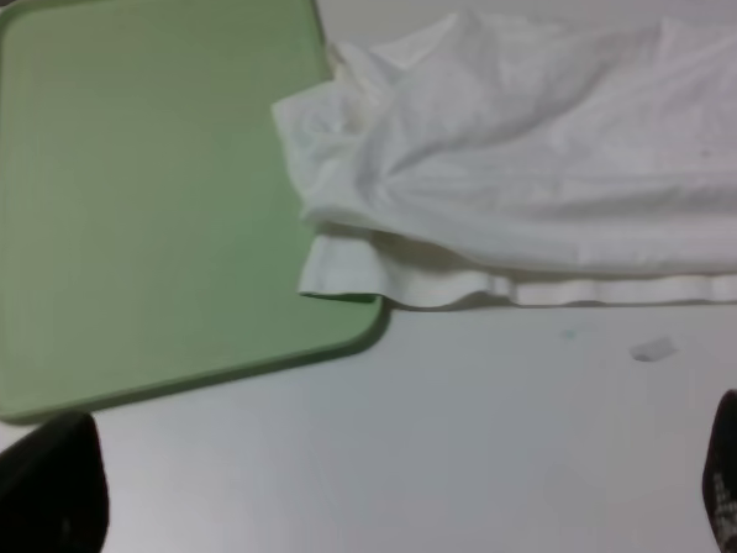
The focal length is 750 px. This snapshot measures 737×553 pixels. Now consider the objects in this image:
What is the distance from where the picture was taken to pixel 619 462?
434 millimetres

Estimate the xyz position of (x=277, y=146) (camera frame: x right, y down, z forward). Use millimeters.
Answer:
(-66, -94, 542)

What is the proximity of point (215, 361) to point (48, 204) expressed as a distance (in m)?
0.171

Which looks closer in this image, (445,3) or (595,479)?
(595,479)

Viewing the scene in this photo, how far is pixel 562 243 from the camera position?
1.616 ft

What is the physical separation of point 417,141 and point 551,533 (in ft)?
0.886

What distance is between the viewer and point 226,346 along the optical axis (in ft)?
1.507

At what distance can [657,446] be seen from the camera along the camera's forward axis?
1.441 ft

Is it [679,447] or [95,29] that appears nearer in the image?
[679,447]

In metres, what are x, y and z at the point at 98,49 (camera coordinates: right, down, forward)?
(-0.215, -0.181, 0.604)

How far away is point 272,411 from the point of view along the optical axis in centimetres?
44.6

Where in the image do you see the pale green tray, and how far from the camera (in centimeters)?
(136, 196), 51.6 centimeters

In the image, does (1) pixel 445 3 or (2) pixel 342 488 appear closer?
(2) pixel 342 488

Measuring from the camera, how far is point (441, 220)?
0.498m

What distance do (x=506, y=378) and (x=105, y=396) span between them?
240mm

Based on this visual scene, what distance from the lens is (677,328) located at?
47.5 cm

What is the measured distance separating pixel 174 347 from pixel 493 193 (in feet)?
0.759

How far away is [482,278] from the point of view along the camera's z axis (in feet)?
1.585
